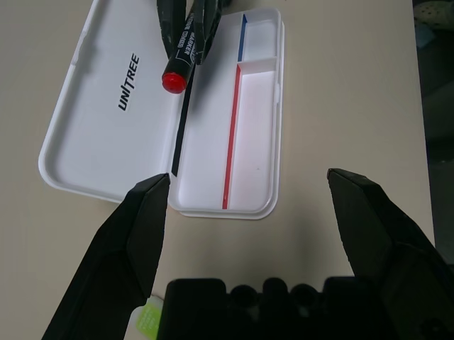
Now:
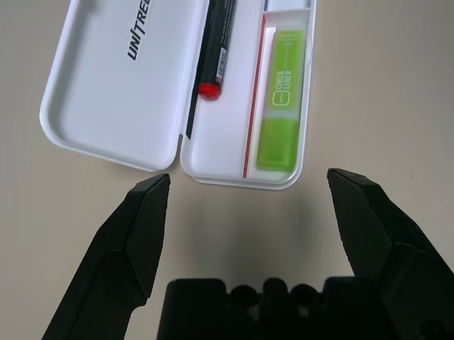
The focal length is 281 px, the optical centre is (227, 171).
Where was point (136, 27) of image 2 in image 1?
[126, 83]
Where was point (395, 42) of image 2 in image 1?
[352, 82]
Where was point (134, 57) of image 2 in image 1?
[124, 108]
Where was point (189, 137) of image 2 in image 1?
[175, 175]
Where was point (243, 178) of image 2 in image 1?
[224, 210]
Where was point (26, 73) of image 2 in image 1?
[32, 125]
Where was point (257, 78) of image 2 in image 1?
[234, 119]
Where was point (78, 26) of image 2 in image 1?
[75, 86]
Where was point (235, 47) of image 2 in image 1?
[214, 94]
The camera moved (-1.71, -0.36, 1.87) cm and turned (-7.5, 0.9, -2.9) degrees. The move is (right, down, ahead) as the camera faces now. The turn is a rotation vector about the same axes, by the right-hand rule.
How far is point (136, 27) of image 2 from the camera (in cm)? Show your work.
Match in image 1: (126, 83)
Lens distortion: small
Without the rotation = (126, 83) rotated by (7.5, -0.9, 2.9) degrees = (121, 34)
Parallax in x = 121 − 136 = -15 px
Pixels from centre = 121 − 227 = -106 px
Depth = (focal length × move right − pixels from centre × move ahead) / parallax = (281 × (-1.71) − (-106) × 1.87) / (-15) = (-480.51 − (-198.22)) / (-15) = -282.29 / (-15) = 18.8 cm
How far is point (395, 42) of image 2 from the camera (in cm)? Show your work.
Match in image 1: (352, 82)
Lens distortion: small
Without the rotation = (352, 82) rotated by (7.5, -0.9, 2.9) degrees = (358, 47)
Parallax in x = 358 − 395 = -37 px
Pixels from centre = 358 − 227 = 131 px
Depth = (focal length × move right − pixels from centre × move ahead) / parallax = (281 × (-1.71) − 131 × 1.87) / (-37) = (-480.51 − 244.97) / (-37) = -725.48 / (-37) = 19.6 cm
